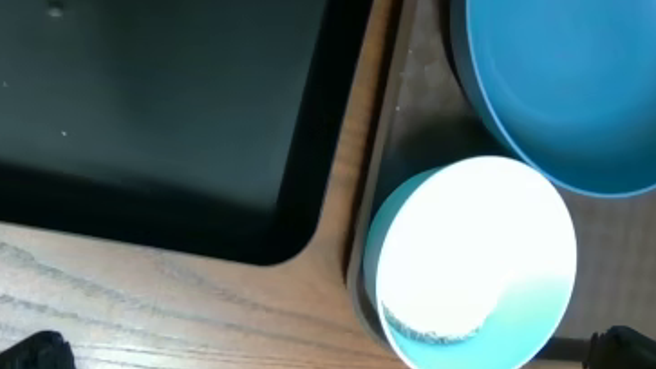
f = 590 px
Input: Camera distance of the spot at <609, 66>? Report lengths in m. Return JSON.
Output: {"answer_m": 0.365}
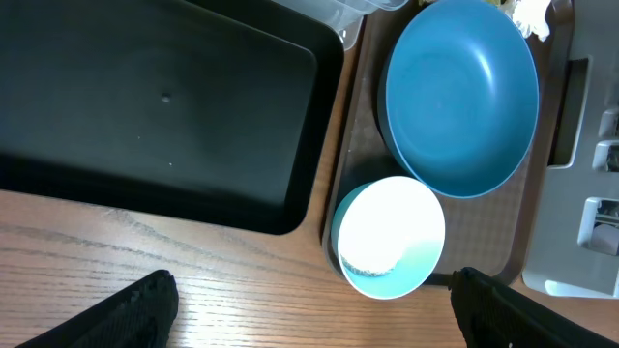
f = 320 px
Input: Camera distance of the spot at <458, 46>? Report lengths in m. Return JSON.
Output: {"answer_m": 0.354}
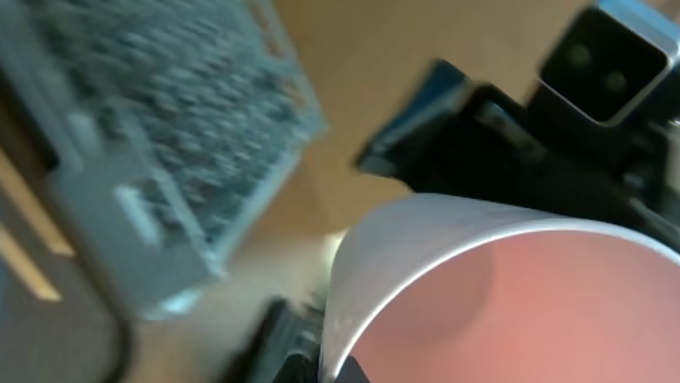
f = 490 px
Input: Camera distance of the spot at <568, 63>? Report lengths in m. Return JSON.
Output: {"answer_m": 0.216}
